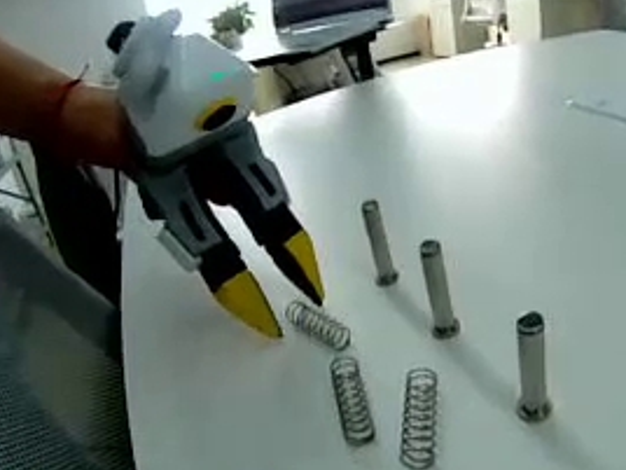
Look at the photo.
Query: What distance separates the point at column 152, row 195 from the camera? [inches] Reply in plain English.
Result: It's about 11.4 in away.
Query: Compare the depth of the point at column 311, row 379 and the point at column 449, row 398. Which is farther? Reply in plain English.
Result: I'd go with the point at column 311, row 379.
Query: How far does the point at column 152, row 195 sit from the point at column 449, row 398? [inches] Reply in plain English.
Result: Close to 8.0 in.
Query: From the camera, how far is the point at column 167, row 323? [inches] Reply in plain English.
Result: Around 14.8 in.
Query: How far back from the lens is the point at column 227, row 356? [inches] Reply in plain English.
Result: That's 12.5 in.
Query: From the camera, how far is the point at column 297, row 52? [inches] Reply in plain English.
Result: 32.6 in from the camera.
Query: Using depth, how far is the point at column 227, row 356 from the point at column 468, row 419? [inches] Reply in plain English.
Result: My estimate is 6.5 in.
